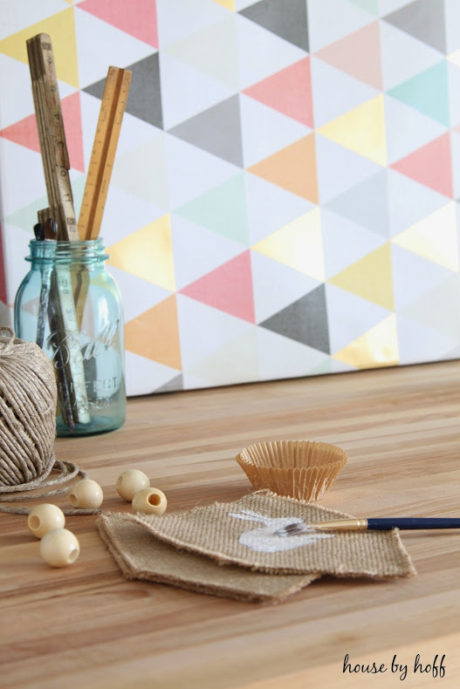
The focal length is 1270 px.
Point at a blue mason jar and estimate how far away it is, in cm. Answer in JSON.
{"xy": [77, 331], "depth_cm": 106.8}
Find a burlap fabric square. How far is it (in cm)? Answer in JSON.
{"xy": [277, 551], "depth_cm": 76.9}
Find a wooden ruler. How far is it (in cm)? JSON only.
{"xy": [103, 153], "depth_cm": 107.0}
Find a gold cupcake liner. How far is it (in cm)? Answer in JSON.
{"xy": [292, 467], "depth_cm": 91.4}
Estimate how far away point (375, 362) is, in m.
1.34
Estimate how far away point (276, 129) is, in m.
1.28
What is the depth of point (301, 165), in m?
1.29
